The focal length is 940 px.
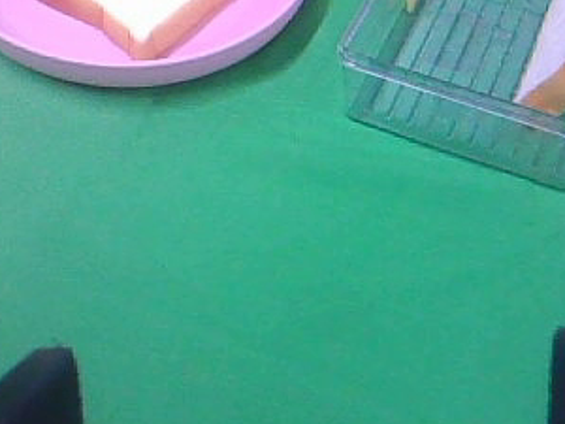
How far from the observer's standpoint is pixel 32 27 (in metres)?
0.498

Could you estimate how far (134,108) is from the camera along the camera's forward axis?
473 mm

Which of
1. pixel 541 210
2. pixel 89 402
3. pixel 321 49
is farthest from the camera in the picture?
pixel 321 49

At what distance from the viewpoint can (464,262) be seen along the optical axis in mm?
423

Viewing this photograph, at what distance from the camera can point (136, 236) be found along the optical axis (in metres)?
0.426

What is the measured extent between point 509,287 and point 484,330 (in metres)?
0.026

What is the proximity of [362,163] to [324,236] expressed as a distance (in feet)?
0.159

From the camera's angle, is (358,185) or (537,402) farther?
(358,185)

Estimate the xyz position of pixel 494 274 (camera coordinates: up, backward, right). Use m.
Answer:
(-0.028, -0.420, 0.095)

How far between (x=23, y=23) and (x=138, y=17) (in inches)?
2.60

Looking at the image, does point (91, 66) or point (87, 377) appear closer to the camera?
point (87, 377)

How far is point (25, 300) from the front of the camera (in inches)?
15.95

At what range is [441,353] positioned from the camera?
0.396m

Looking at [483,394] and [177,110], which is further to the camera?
[177,110]

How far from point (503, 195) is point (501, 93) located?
0.216 feet

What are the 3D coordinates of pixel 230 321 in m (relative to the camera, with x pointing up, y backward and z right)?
(-0.046, -0.402, -0.022)

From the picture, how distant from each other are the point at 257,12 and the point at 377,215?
14.5 centimetres

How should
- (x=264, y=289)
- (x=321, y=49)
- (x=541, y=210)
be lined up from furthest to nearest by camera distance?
(x=321, y=49)
(x=541, y=210)
(x=264, y=289)

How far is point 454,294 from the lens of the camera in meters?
0.413

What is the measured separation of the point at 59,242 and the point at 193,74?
0.109 m

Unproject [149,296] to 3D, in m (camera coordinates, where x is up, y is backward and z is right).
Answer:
(-0.036, -0.408, -0.057)

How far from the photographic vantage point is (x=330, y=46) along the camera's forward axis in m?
0.505

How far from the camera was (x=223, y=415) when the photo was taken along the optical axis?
1.237 ft
